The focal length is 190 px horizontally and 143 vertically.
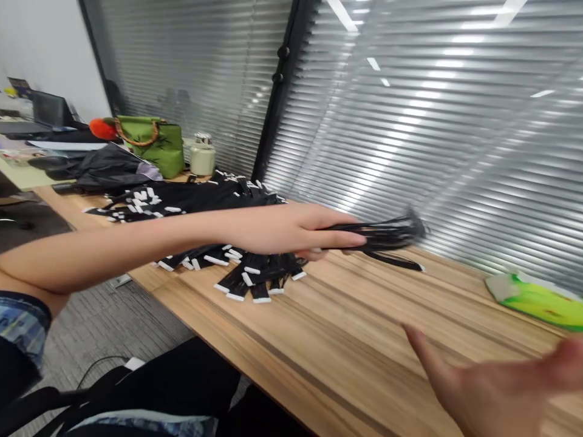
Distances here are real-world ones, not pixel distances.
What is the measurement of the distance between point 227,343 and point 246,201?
390mm

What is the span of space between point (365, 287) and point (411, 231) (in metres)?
0.296

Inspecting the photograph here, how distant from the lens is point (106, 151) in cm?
44.7

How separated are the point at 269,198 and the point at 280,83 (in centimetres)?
44.2

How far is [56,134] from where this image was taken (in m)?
0.711

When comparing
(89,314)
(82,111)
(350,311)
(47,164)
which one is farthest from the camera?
(82,111)

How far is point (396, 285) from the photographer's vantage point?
1.597 ft

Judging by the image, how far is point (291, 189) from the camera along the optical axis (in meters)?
3.067

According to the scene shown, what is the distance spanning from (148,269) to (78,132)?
113.7cm

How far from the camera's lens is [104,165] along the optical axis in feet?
1.443

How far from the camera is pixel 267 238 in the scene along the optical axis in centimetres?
15.0

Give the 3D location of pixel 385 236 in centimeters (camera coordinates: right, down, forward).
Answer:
(8.0, 2.1, 18.9)

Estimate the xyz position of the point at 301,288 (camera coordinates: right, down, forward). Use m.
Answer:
(0.016, 0.184, 0.390)

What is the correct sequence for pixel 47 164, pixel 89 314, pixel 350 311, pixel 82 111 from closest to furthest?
pixel 350 311
pixel 47 164
pixel 89 314
pixel 82 111

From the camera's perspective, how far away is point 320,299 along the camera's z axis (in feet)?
1.255

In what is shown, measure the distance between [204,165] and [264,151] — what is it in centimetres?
25.8

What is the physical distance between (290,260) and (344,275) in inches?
5.19

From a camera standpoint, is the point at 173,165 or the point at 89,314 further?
the point at 89,314

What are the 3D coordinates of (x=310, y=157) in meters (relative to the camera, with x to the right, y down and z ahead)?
(0.315, -1.479, 3.606)

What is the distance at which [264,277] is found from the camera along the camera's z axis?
1.238 ft

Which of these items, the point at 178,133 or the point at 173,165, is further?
the point at 173,165

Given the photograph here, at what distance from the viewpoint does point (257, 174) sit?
0.769 metres
